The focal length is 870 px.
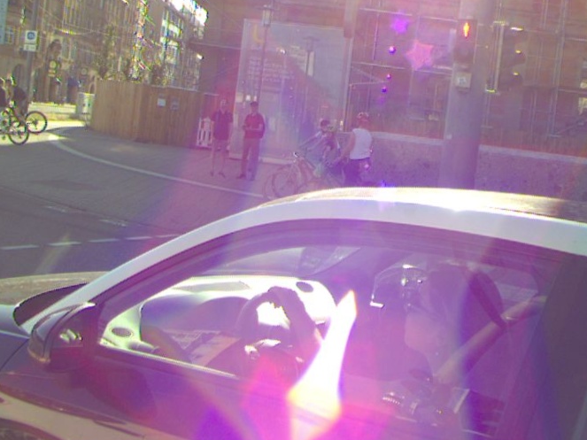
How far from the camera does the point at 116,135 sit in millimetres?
33426

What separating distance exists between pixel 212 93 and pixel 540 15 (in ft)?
44.8

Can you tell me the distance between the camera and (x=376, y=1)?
34.6 meters

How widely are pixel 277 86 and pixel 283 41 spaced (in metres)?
1.31

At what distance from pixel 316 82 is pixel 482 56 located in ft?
51.5

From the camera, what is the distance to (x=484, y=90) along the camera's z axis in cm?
1080

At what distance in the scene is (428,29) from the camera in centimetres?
3383

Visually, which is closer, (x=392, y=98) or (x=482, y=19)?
(x=482, y=19)

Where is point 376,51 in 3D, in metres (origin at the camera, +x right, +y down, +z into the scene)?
(3.35, -6.43, 34.17)

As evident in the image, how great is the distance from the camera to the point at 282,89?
86.5 feet

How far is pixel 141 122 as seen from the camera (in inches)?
1253

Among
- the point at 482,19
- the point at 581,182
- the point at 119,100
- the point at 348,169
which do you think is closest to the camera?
the point at 482,19

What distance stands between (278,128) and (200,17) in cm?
958

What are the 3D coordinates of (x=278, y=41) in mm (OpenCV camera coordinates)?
(-424, -5222, 26264)

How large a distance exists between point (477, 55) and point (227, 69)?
25364 millimetres

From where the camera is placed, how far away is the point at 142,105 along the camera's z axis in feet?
104

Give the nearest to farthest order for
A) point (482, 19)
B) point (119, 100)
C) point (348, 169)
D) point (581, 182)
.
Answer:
point (482, 19)
point (348, 169)
point (581, 182)
point (119, 100)

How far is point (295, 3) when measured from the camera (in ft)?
111

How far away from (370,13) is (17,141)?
1510cm

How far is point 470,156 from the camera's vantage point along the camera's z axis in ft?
35.5

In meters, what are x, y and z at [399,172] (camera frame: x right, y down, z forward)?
(2.28, -0.97, 18.34)

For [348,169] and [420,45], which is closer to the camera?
[348,169]
